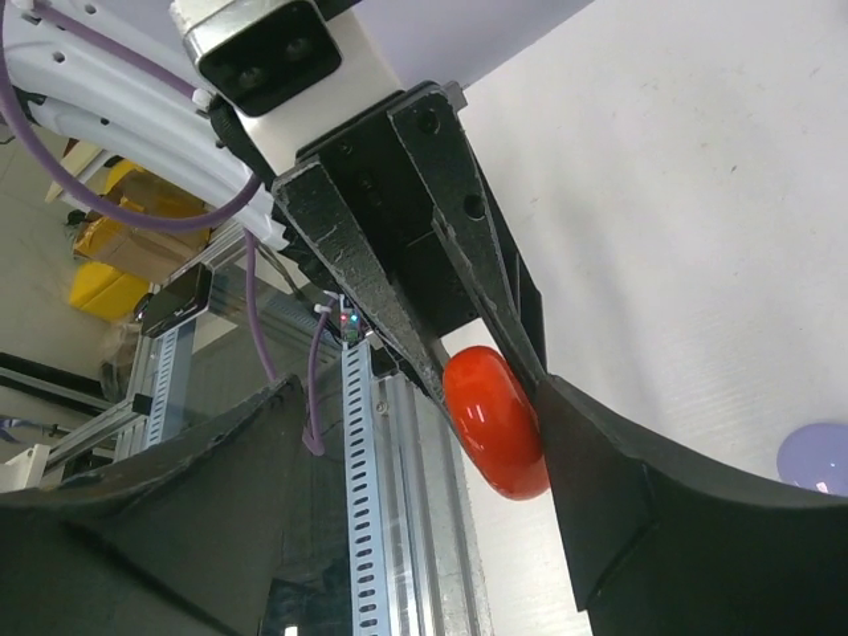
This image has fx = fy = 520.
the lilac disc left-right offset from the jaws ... Right: 21.4cm.
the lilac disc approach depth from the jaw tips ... 4.1cm.
